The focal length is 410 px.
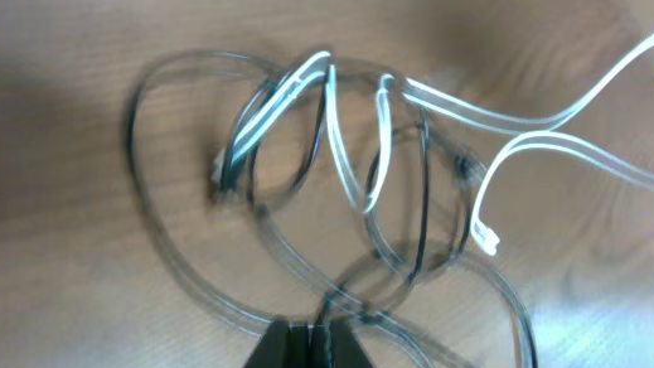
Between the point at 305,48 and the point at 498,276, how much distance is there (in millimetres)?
259

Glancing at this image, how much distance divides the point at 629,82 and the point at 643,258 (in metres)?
0.284

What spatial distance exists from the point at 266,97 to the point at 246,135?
0.036 metres

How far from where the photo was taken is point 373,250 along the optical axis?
12.11 inches

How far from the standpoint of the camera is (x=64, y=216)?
21.2 cm

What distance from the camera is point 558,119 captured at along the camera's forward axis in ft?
1.640

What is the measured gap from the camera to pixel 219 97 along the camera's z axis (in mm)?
280

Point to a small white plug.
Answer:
(487, 237)

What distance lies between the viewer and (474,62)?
0.445 m

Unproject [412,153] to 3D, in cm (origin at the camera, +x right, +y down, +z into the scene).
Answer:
(7.4, -2.7, 35.9)

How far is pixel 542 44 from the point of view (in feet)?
1.744

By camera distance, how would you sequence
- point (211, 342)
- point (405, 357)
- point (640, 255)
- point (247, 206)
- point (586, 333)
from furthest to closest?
point (640, 255) > point (586, 333) > point (405, 357) > point (247, 206) > point (211, 342)

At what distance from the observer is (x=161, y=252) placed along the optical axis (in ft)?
0.760

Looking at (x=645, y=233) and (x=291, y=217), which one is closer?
(x=291, y=217)

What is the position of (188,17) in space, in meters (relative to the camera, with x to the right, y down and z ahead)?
(-0.098, -0.117, 0.286)

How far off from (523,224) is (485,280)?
8.5 centimetres

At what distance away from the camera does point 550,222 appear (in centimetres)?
43.0

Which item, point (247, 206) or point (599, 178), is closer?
point (247, 206)
